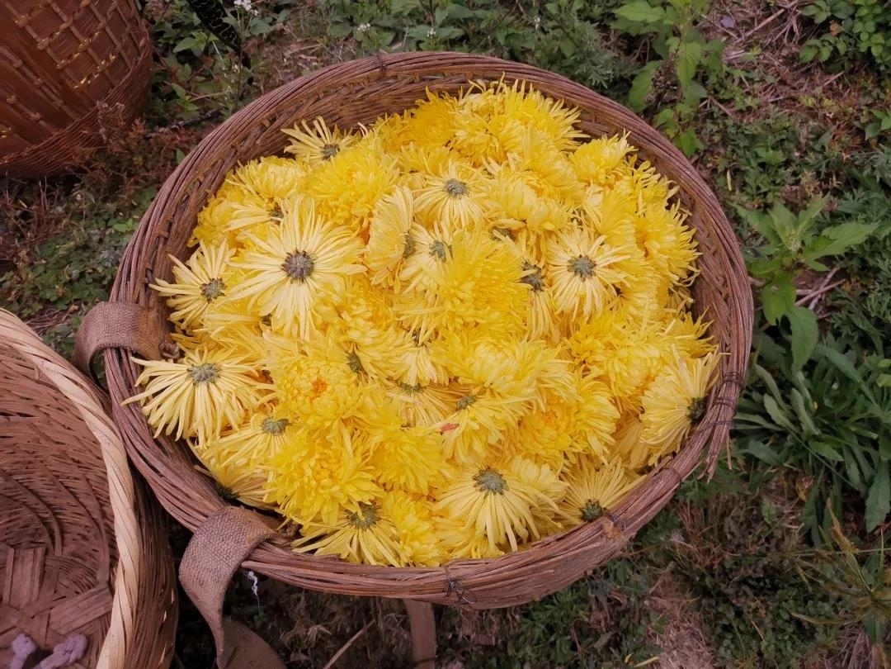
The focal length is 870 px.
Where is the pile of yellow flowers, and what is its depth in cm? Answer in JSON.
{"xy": [436, 332], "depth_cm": 61.0}
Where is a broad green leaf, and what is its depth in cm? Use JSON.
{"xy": [842, 238], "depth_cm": 78.1}
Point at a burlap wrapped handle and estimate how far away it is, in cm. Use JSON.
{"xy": [120, 334], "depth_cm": 61.4}
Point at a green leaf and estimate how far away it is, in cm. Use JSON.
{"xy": [803, 334], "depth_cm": 80.4}
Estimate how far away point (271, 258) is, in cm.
58.8
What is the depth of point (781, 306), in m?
0.779
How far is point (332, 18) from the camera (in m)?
0.954
